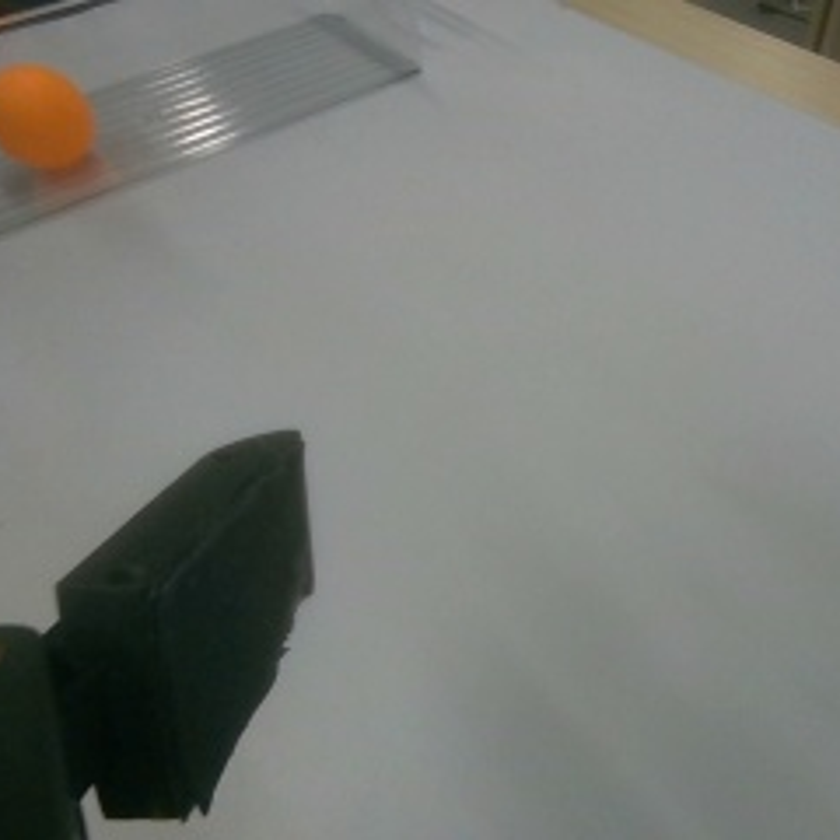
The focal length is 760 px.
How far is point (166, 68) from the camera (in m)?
0.388
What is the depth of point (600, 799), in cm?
17.1
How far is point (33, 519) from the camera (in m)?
0.220
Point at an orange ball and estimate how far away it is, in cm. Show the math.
Pixel: (36, 106)
Edges: (4, 151), (71, 84)
Apparent span = √((71 - 4)² + (151 - 84)²) = 95 px
Physical span ≈ 3.9 cm
Distance from the camera = focal length · physical span / apparent span = 760 · 3.9 / 95 = 31.2 cm
